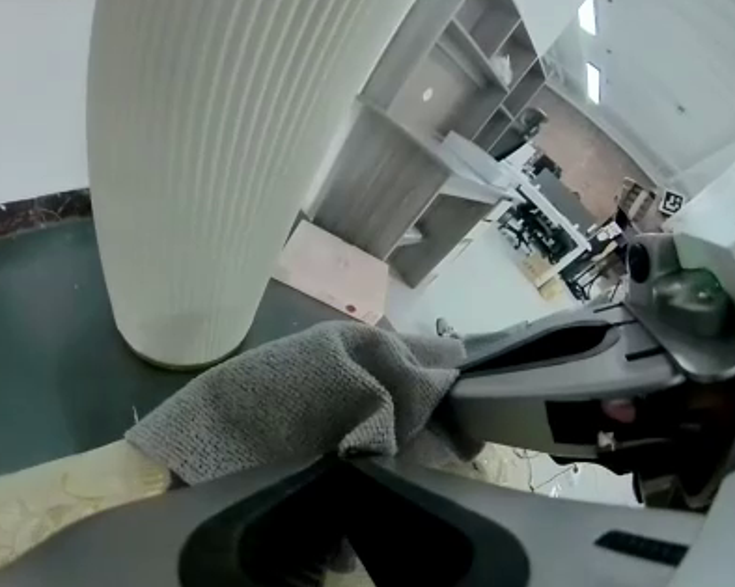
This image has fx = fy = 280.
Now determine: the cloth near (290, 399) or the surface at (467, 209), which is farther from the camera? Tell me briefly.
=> The surface at (467, 209) lies farther out.
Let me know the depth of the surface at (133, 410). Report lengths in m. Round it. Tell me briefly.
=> About 0.36 m from the camera.
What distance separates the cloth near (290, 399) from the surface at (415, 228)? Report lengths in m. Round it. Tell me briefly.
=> 1.44 m or so.
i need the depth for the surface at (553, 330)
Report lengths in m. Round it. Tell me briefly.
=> Estimated at 0.13 m.
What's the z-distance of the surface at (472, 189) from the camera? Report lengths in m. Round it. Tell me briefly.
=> The depth is 0.91 m.
